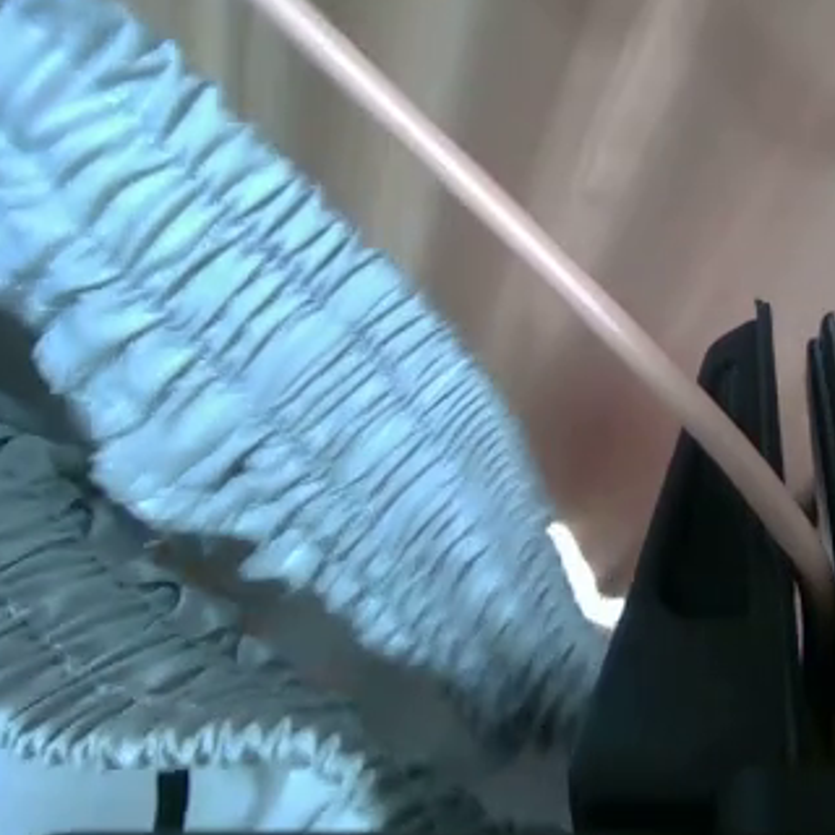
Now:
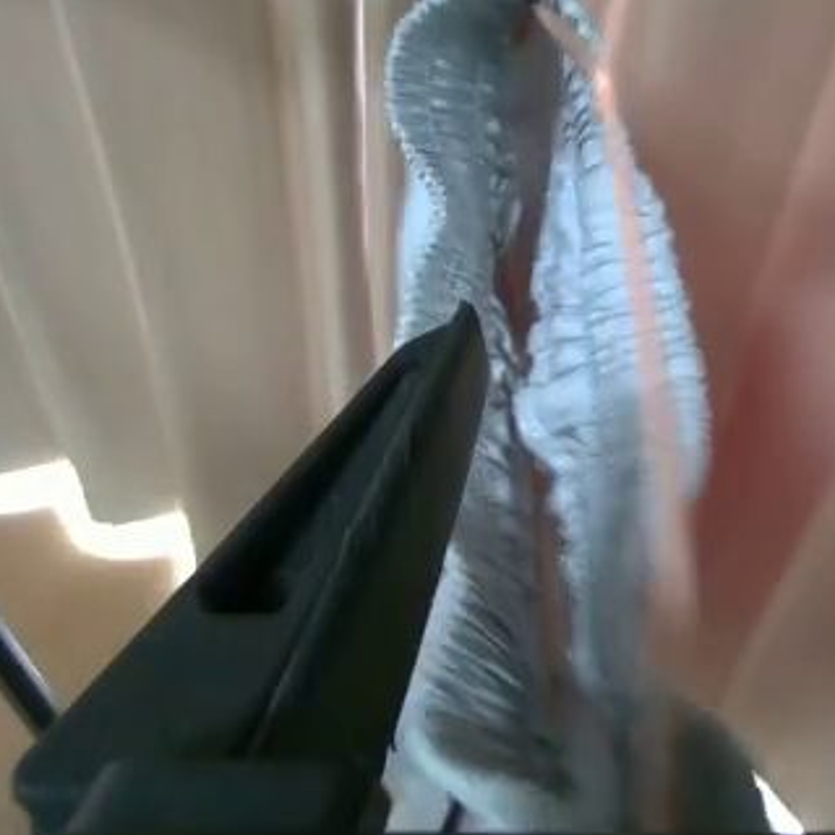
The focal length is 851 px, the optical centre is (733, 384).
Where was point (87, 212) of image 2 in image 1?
out of view
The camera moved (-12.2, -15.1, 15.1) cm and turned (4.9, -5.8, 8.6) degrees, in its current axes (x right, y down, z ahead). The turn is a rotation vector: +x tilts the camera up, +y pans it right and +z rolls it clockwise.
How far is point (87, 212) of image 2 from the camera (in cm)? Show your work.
In image 1: out of view, so can't triangulate
Depth ≈ 66.2 cm
